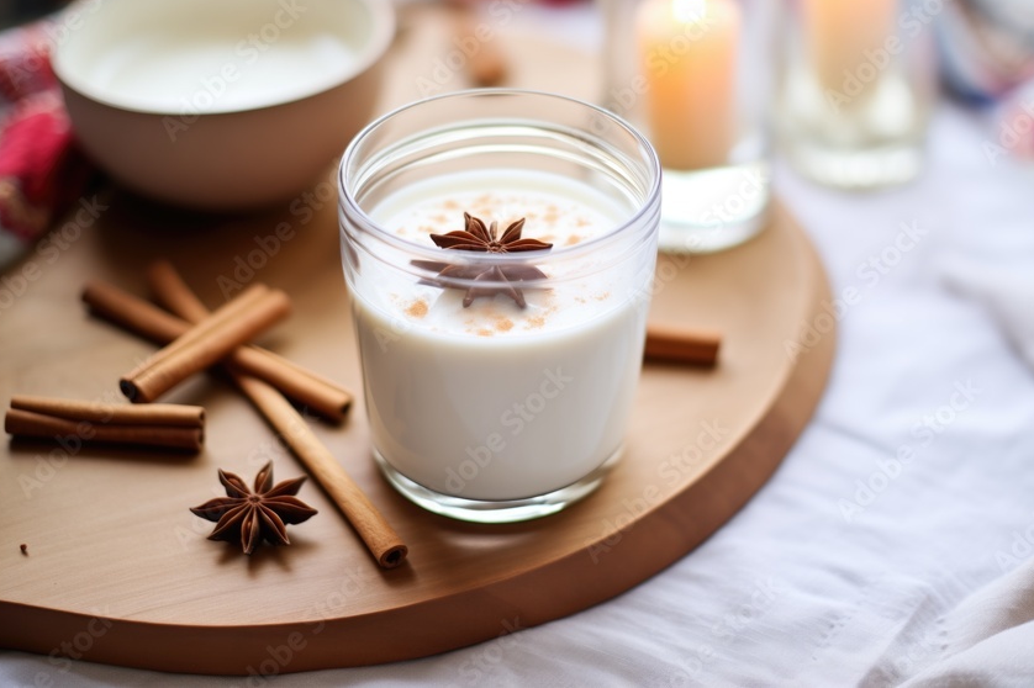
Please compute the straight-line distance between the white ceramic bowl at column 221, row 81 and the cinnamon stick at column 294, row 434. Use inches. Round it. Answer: 5
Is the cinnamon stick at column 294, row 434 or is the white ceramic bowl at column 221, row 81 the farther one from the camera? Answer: white ceramic bowl
